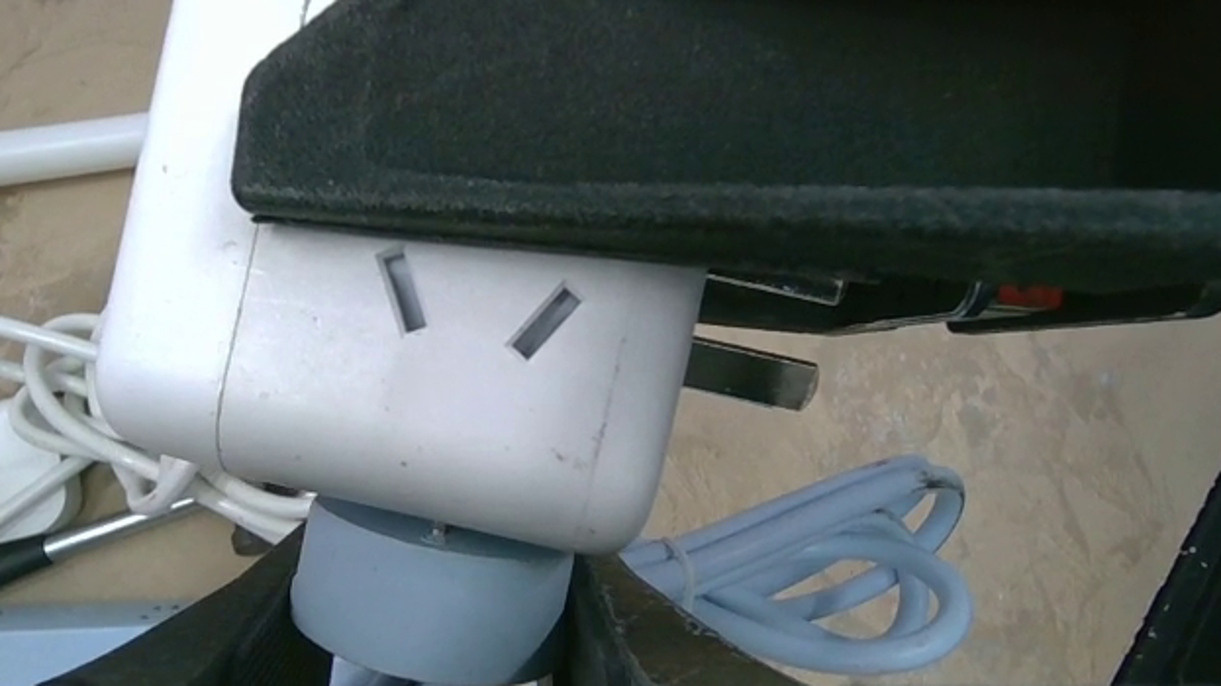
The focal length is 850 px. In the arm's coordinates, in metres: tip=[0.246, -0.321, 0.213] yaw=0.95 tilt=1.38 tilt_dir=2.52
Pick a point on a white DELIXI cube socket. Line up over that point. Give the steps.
White DELIXI cube socket: pixel (428, 381)
Spot straight below the gripper: (449, 517)
Gap right in the picture ~ 0.000 m
Gap up in the picture ~ -0.015 m, after correcting for the viewing angle (in raw pixels, the point is above the landing spot)
Picture right, in the arm's axes = (cos(yaw), sin(yaw)) = (cos(0.95), sin(0.95)) = (0.582, 0.813)
Picture up, in the arm's axes = (-sin(yaw), cos(yaw)) = (-0.813, 0.582)
Move = gap right * picture right + gap up * picture up = 0.000 * (0.582, 0.813) + (-0.015) * (-0.813, 0.582) = (0.012, -0.009) m
Goal = tip + move = (0.246, -0.321) + (0.012, -0.009) = (0.258, -0.330) m
Length of the move = sqrt(0.012**2 + (-0.009)**2) = 0.015 m
Already lined up (within 0.02 m)? 0.015 < 0.02, so yes
